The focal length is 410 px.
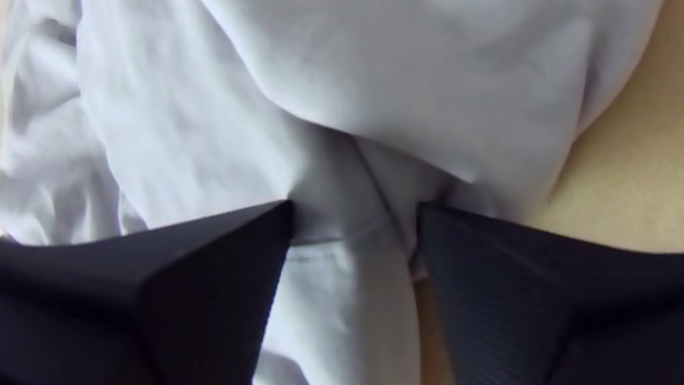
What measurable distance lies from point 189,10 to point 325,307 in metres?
0.10

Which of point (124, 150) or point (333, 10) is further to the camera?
point (124, 150)

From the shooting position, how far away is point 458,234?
8.0cm

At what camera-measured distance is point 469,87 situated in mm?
95

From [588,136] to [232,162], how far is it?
0.340 ft

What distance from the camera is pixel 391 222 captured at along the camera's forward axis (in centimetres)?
11.0

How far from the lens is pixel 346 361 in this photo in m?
0.12

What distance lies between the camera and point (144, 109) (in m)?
0.13

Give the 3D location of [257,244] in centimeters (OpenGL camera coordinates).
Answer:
(-1.7, -1.1, -8.4)

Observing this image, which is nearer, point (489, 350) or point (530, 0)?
point (489, 350)

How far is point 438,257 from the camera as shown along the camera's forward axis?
0.300ft

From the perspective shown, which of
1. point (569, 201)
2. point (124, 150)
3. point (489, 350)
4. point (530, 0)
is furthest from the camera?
point (124, 150)

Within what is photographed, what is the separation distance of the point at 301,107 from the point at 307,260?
0.04 m

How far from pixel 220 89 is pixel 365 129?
4.4cm

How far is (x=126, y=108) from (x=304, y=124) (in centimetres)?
8.4

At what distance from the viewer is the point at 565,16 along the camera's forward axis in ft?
0.29

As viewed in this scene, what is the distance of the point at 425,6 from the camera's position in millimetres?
95

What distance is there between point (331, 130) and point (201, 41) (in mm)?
49

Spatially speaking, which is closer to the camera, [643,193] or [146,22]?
[643,193]

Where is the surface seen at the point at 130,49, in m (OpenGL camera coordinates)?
(-0.079, 0.049, -0.131)

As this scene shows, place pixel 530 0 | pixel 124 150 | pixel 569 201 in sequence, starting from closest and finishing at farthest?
pixel 530 0, pixel 569 201, pixel 124 150

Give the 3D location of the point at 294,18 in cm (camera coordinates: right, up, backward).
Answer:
(-1.2, 4.2, -9.4)

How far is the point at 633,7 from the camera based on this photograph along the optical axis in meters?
0.08
